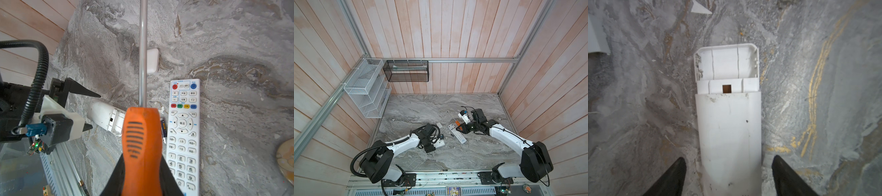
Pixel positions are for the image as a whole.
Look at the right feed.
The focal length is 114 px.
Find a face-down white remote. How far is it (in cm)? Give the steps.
Pixel: (728, 130)
Edges: (697, 121), (761, 119)
Size in pixels = √((761 − 697)² + (121 − 119)²) = 64 px
Physical size ≈ 5.2 cm
Depth = focal length × physical size ÷ size in pixels = 114 × 5.2 ÷ 64 = 9.3 cm
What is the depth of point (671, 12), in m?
0.102
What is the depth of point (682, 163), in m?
0.089
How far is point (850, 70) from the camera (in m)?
0.096
